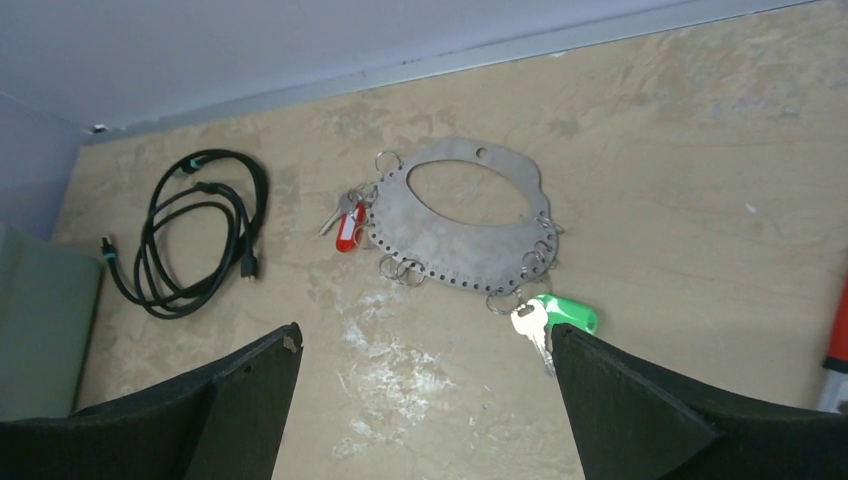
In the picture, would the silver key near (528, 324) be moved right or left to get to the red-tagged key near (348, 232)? left
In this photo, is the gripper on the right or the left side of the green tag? left
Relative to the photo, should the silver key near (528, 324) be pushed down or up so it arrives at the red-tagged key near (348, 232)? up
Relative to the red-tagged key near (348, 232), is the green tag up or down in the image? down
